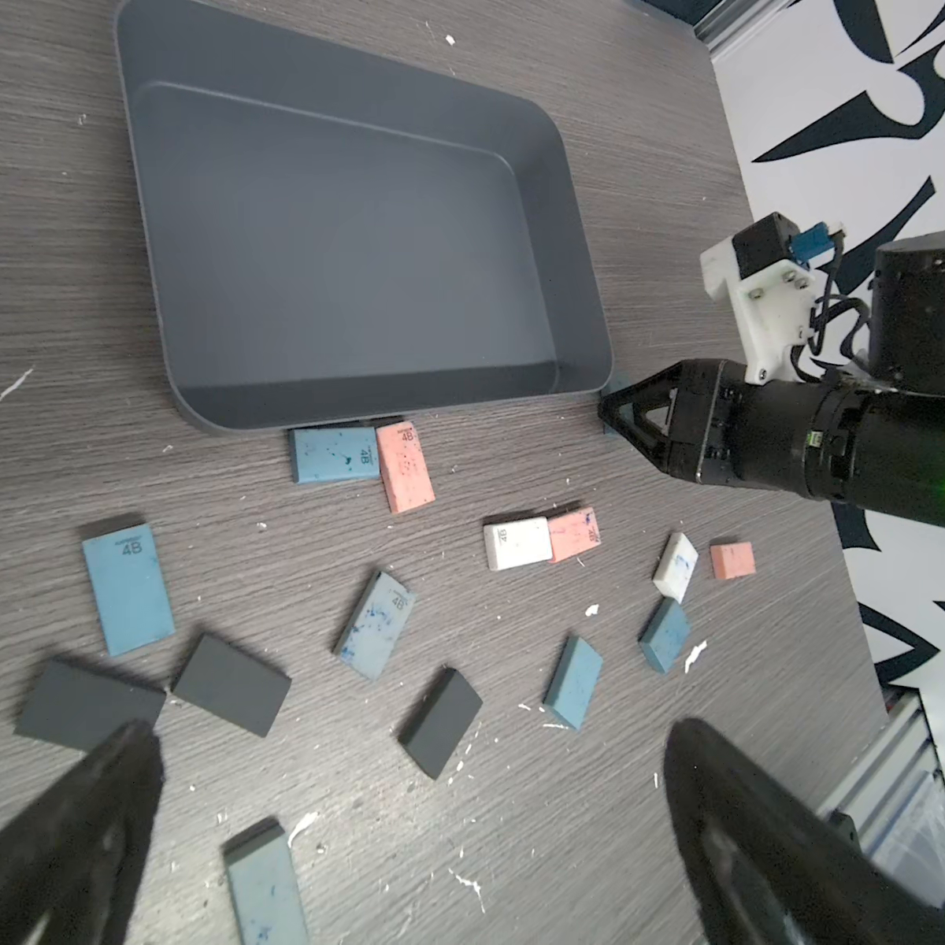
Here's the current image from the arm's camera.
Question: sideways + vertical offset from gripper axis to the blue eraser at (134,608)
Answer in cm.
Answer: 10.7 cm to the left / 5.8 cm down

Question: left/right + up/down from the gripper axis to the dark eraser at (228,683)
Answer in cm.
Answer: 7.3 cm to the left / 9.4 cm down

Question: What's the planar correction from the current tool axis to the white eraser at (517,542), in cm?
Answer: 7.0 cm to the right / 10.0 cm down

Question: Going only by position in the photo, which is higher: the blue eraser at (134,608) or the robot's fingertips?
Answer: the blue eraser at (134,608)

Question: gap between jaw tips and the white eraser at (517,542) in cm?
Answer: about 23.4 cm

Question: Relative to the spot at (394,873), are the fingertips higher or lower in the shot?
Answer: higher

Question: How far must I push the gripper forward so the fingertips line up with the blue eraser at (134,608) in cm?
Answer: about 9.9 cm

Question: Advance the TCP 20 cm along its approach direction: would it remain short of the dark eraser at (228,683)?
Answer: nope

